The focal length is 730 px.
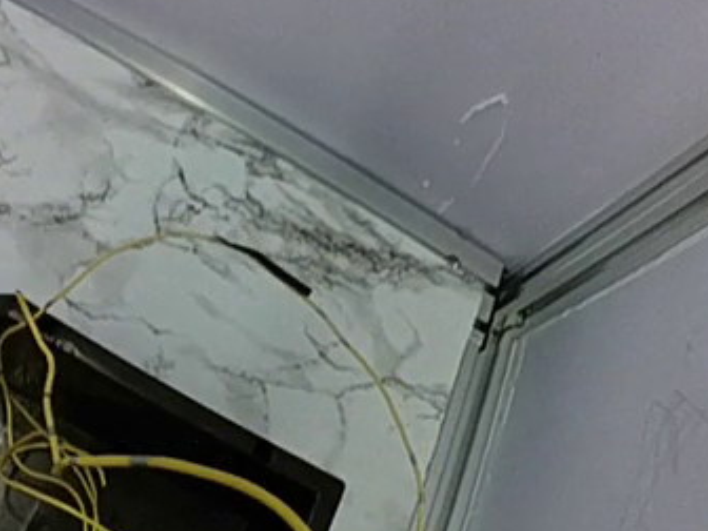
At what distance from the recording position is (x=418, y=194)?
1.501 feet

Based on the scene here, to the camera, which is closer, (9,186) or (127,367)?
(127,367)

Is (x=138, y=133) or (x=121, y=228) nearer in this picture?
(x=121, y=228)

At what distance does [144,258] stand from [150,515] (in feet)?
0.416

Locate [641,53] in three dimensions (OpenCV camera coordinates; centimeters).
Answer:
(14.2, -10.6, 33.0)

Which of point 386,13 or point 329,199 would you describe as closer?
point 386,13

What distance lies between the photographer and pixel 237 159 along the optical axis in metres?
0.404

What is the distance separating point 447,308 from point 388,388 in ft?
0.226

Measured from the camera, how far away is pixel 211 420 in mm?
251

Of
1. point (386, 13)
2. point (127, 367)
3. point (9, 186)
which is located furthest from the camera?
point (386, 13)

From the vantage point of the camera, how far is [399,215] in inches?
17.38

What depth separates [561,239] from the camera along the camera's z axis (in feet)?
1.462

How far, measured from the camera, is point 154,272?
1.153ft

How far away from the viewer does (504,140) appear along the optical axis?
402 millimetres

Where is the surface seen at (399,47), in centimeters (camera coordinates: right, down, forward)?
(2.4, -11.7, 37.7)

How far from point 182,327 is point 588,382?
22.3cm

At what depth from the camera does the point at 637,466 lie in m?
0.313

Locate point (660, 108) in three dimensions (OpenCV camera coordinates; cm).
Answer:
(15.9, -8.3, 35.0)

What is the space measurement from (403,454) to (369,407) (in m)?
0.030

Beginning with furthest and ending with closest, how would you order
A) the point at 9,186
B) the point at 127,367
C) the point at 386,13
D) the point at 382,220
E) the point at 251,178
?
the point at 382,220 → the point at 251,178 → the point at 386,13 → the point at 9,186 → the point at 127,367

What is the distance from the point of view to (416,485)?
36.4cm

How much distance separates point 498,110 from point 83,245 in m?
0.230

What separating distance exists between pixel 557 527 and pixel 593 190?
0.631 ft
